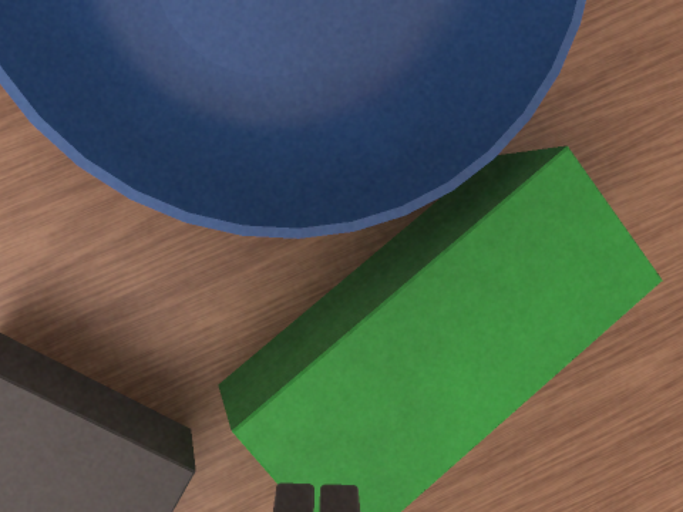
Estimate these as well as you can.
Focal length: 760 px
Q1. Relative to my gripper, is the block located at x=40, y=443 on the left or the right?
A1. left

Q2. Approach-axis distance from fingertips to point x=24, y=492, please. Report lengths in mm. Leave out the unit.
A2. 72

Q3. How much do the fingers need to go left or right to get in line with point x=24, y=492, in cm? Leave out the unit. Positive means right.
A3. -8.8

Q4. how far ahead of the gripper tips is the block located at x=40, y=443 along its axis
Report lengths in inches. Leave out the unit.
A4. 2.9

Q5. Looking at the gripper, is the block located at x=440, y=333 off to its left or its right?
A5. right

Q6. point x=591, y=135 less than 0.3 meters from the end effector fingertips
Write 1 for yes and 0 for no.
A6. 1

